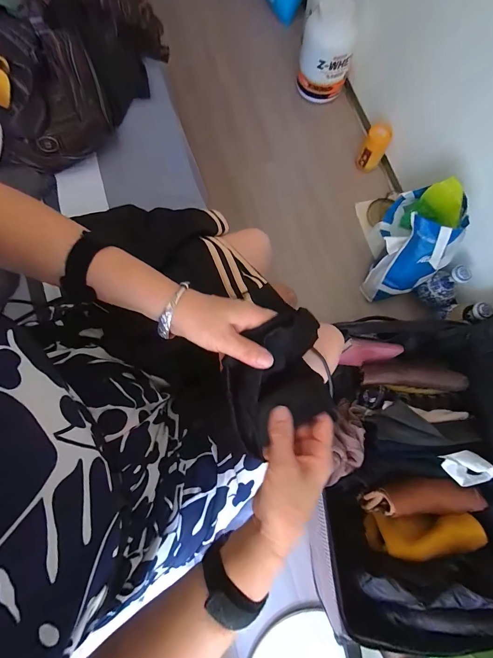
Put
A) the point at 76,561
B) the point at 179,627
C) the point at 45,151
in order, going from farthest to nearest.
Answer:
the point at 45,151
the point at 179,627
the point at 76,561

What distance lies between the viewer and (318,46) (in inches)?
45.97

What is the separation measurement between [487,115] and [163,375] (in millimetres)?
1971

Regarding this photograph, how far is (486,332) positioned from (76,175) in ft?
3.322

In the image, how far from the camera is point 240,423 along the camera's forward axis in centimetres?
33.3

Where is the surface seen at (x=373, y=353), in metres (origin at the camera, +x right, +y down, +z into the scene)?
(0.373, 0.073, 0.890)

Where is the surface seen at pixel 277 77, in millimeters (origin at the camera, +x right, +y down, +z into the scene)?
(128, -1037, 1253)

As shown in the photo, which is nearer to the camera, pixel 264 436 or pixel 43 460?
pixel 43 460

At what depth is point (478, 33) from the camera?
4.275 ft

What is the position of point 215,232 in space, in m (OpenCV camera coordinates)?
(-0.050, -0.157, 0.496)

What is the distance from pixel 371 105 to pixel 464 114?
451 mm

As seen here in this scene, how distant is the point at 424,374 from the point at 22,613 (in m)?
0.904

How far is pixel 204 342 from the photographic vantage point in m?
0.300

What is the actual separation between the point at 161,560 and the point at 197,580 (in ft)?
0.325

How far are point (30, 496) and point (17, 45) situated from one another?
77.5cm

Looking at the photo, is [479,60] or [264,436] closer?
[264,436]

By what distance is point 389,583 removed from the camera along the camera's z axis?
63.7 centimetres

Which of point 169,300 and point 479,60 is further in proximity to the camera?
point 479,60

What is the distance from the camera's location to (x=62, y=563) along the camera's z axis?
17.2 cm

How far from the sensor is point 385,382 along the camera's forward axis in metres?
0.856

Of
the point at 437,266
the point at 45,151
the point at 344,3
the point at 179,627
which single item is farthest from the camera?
the point at 344,3

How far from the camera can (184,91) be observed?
3.899 ft

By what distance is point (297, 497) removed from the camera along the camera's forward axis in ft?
0.894
